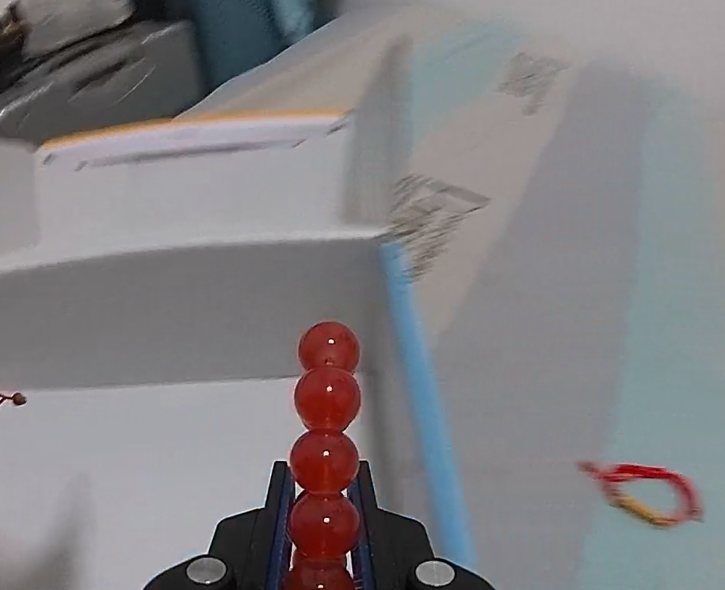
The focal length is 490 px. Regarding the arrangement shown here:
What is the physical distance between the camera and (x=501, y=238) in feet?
1.589

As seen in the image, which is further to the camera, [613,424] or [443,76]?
[443,76]

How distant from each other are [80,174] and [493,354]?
0.438m

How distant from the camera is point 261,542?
0.078m

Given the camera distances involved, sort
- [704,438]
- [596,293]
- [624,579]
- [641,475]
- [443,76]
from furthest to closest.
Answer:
[443,76], [596,293], [704,438], [641,475], [624,579]

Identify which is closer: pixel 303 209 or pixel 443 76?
pixel 303 209

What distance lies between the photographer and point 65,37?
62.8 cm

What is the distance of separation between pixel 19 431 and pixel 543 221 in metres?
0.540

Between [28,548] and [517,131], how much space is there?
30.32 inches

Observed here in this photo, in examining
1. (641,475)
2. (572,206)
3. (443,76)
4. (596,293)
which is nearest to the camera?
(641,475)

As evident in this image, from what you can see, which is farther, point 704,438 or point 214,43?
point 214,43

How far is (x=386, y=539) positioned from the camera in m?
0.082

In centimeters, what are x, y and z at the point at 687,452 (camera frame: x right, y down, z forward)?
(25.0, 10.8, 29.7)

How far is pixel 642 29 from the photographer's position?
0.841m

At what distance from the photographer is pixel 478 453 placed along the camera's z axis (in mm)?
300

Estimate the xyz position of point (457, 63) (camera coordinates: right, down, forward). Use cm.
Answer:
(18.8, -45.1, 86.3)

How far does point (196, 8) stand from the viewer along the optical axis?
2.561ft

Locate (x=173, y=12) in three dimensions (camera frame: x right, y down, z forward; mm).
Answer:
(-353, -570, 794)

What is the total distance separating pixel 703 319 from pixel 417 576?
0.481m

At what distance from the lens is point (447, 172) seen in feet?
1.914

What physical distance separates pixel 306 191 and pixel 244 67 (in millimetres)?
614

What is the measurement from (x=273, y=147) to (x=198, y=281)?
240 mm

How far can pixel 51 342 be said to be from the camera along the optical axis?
28.7 centimetres
